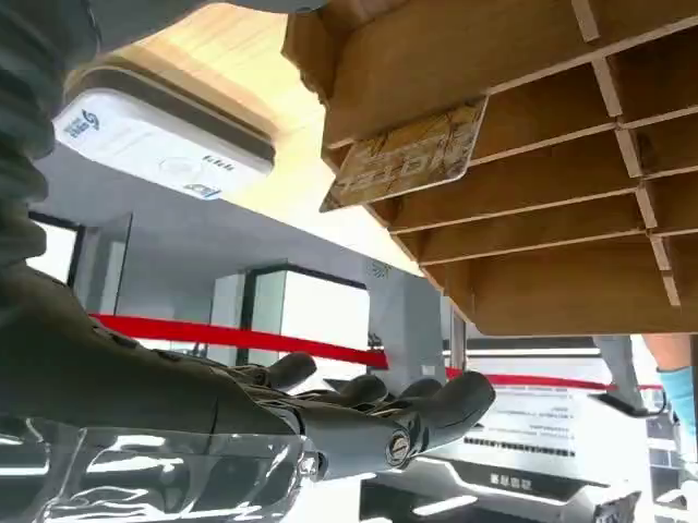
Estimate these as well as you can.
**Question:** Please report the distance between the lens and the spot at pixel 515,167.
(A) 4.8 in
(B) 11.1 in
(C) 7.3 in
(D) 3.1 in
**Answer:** C

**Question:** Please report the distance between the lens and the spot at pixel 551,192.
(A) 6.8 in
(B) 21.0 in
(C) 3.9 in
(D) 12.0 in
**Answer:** A

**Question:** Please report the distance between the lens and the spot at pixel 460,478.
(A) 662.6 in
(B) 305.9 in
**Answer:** B

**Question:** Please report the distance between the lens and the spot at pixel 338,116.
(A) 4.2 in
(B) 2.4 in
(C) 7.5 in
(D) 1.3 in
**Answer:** C

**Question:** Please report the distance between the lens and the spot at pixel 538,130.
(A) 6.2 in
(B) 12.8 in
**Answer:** A

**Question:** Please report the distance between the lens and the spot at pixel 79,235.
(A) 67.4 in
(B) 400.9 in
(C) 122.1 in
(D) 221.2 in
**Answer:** C

